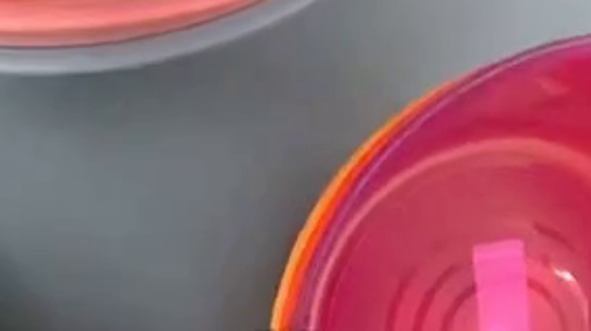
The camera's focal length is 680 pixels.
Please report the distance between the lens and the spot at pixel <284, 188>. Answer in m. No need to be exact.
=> The spot at pixel <284, 188> sits about 0.17 m away.
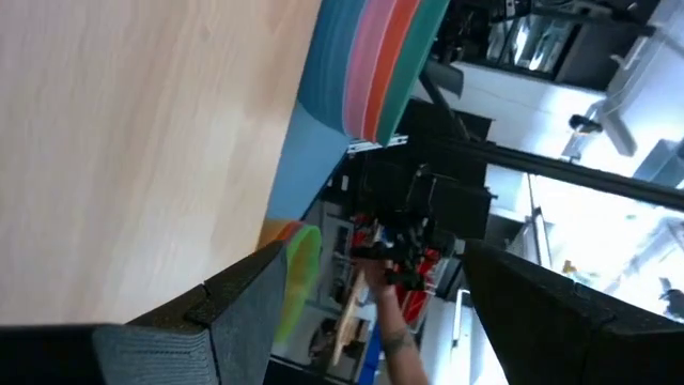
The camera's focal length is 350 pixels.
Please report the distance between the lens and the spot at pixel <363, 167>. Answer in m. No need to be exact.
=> The spot at pixel <363, 167> sits about 0.90 m away.
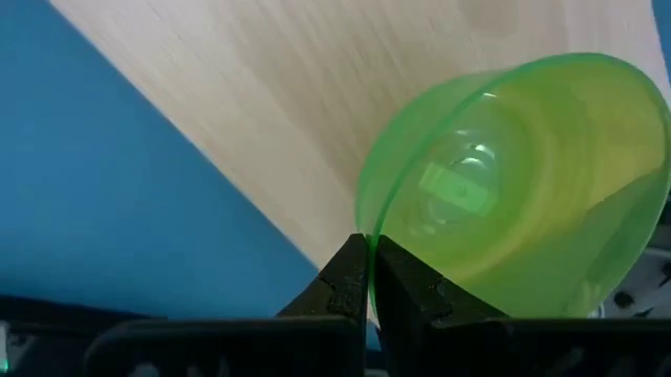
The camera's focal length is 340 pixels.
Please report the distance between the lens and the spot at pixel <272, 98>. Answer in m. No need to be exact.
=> The spot at pixel <272, 98> sits about 0.15 m away.
